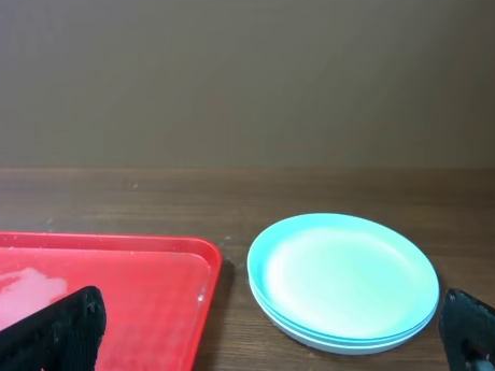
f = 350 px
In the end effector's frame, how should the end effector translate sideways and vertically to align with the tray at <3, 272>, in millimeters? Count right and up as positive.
[-298, -184]

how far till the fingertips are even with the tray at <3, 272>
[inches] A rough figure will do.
9

